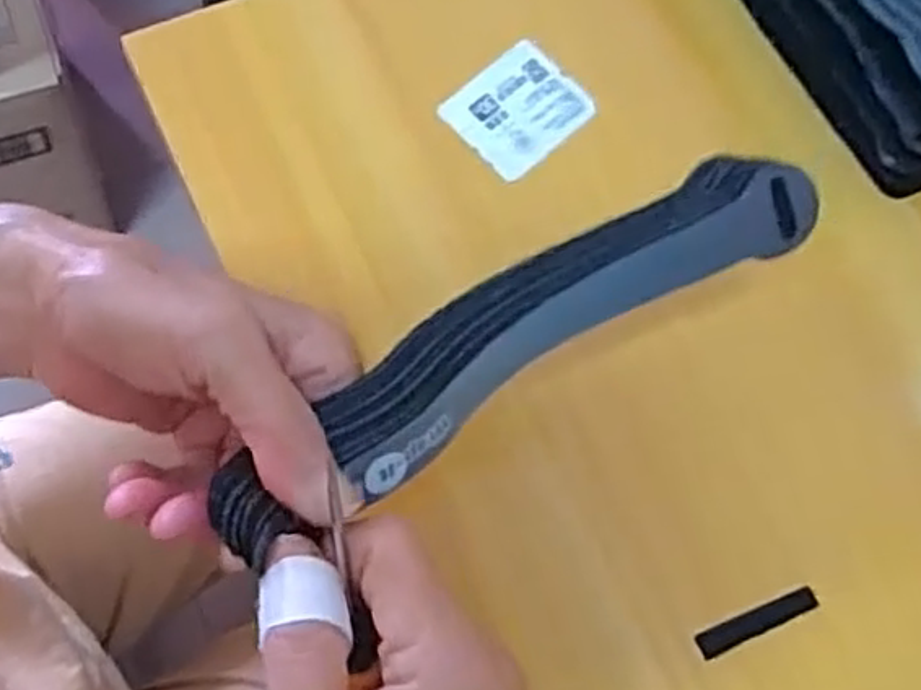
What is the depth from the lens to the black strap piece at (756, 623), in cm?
42.1
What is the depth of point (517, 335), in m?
0.28
